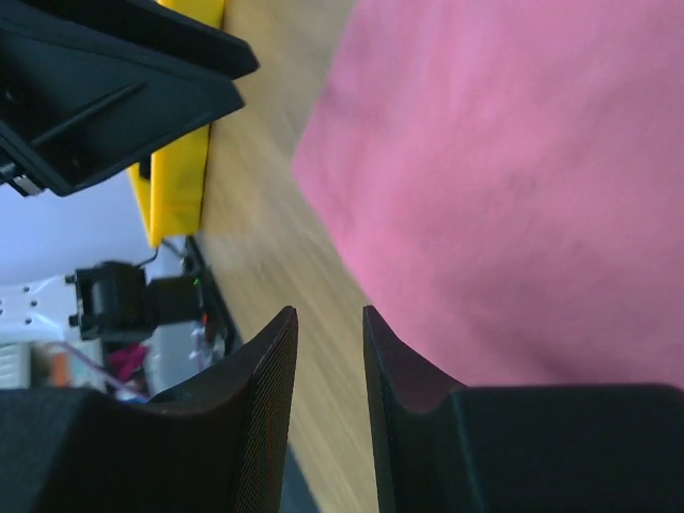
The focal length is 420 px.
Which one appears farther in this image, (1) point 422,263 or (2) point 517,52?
(1) point 422,263

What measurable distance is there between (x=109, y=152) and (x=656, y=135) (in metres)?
0.194

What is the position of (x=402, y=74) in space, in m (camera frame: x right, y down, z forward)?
(0.028, -0.089, 0.202)

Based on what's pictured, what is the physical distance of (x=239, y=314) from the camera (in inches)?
17.04

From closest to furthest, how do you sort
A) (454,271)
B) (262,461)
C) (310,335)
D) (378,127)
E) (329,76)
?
(262,461)
(454,271)
(378,127)
(329,76)
(310,335)

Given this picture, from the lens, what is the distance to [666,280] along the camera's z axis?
122 millimetres

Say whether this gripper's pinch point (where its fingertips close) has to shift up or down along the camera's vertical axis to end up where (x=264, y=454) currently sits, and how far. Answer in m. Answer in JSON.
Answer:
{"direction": "down", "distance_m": 0.024}

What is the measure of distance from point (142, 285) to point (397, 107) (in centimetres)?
38.3

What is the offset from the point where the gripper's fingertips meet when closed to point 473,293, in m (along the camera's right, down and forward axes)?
(0.060, -0.005, 0.031)

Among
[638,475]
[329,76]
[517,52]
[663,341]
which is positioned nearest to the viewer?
[638,475]

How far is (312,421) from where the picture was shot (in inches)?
12.45

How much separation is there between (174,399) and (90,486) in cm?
3.4

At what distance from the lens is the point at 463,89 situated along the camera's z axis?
17.4 centimetres

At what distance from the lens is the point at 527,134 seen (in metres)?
0.153

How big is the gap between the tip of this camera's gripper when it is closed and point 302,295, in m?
0.162

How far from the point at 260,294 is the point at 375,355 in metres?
0.290

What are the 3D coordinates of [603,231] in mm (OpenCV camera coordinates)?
(83, -9, 135)

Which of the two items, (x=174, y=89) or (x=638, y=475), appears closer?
(x=638, y=475)

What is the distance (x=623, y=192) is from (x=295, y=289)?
0.752 ft

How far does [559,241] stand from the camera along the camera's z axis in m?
0.147

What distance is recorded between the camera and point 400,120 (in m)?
0.207

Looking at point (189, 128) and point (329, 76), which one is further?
point (329, 76)

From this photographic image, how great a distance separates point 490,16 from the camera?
6.32 inches

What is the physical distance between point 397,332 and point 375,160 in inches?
3.62

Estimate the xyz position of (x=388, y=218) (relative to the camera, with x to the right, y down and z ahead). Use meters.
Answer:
(0.023, -0.021, 0.222)

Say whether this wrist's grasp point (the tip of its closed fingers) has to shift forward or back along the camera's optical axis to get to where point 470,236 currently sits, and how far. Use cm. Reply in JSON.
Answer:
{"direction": "forward", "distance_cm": 3.0}

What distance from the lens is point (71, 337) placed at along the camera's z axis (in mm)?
431
